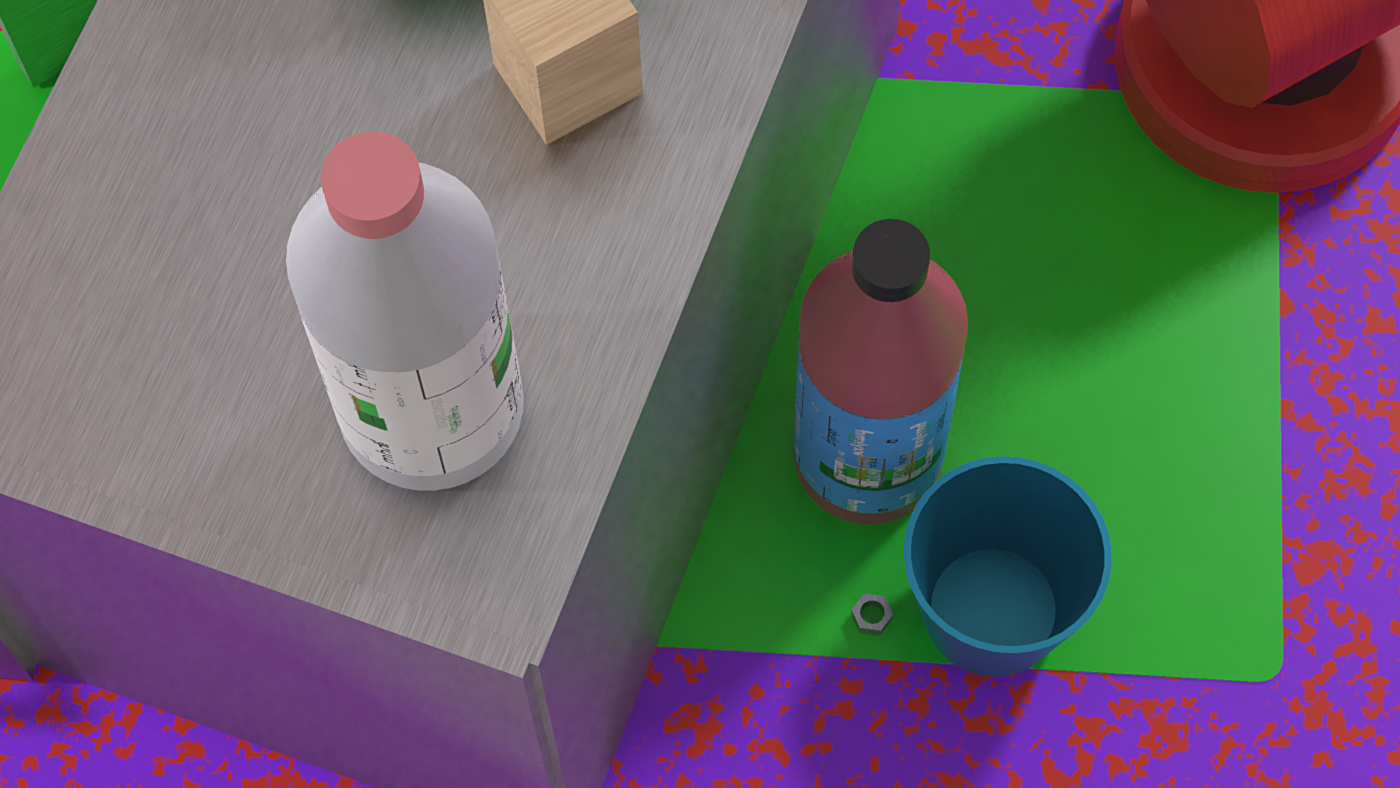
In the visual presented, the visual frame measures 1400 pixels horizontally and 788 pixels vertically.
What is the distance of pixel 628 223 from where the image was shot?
3.481 feet

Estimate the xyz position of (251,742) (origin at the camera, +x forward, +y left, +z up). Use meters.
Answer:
(1.265, 0.198, -0.154)

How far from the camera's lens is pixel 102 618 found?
1.15 m

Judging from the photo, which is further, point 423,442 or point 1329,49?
point 1329,49

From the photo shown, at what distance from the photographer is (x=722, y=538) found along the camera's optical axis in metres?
1.30

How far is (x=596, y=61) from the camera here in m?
1.04

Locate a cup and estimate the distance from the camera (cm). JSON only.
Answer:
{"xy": [1005, 562], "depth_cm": 128.9}

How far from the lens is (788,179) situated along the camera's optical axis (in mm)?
1204

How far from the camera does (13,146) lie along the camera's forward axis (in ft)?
4.53

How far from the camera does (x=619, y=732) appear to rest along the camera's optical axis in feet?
4.11

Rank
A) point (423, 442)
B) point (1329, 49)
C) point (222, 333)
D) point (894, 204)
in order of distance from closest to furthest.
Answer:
point (423, 442) < point (222, 333) < point (1329, 49) < point (894, 204)

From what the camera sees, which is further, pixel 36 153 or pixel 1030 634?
pixel 1030 634

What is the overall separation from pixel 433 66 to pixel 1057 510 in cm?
34.7

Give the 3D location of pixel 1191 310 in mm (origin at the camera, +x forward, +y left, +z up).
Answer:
(1339, -229, 39)

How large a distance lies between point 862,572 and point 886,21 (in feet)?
0.86

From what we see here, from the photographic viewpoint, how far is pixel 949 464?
1311 mm

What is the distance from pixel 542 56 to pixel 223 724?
38.4 centimetres

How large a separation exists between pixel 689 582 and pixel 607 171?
0.28 metres
